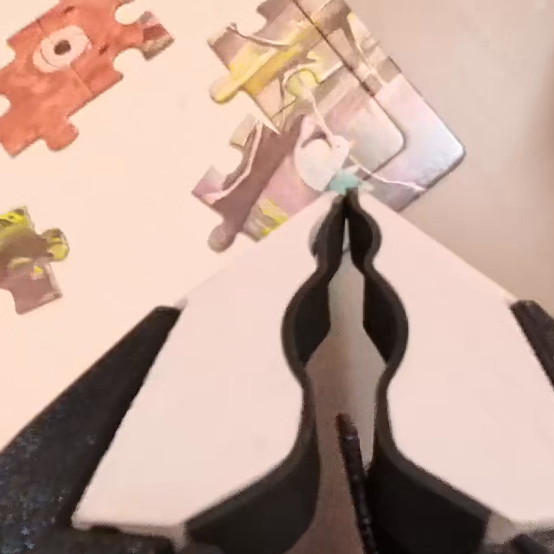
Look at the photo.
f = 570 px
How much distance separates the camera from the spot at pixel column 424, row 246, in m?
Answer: 0.108 m
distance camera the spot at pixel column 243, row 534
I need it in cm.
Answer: 7.1 cm
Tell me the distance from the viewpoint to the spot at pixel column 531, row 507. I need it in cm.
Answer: 6.2 cm
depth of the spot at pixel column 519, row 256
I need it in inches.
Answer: 6.8 in
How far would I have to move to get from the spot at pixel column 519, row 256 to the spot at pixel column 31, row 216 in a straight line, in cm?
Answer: 15.3 cm
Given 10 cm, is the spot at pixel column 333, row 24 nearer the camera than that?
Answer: no
